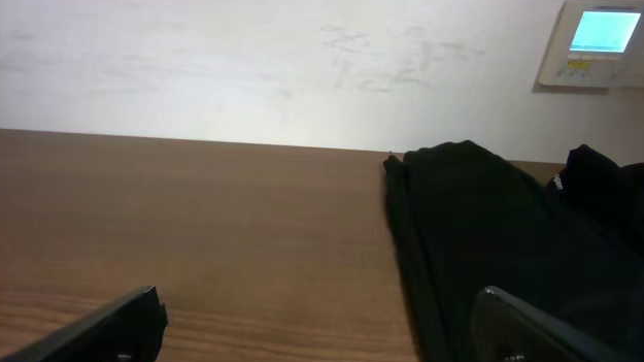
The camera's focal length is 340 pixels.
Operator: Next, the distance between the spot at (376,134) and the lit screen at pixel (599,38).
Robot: It comes to 36.7 centimetres.
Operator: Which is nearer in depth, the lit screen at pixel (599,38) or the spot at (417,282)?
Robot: The spot at (417,282) is nearer the lens.
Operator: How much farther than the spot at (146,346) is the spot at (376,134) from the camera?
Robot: It's 53.5 centimetres deeper.
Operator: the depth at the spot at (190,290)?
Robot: That's 31.6 centimetres.
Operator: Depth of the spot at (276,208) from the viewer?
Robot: The depth is 44.9 centimetres.
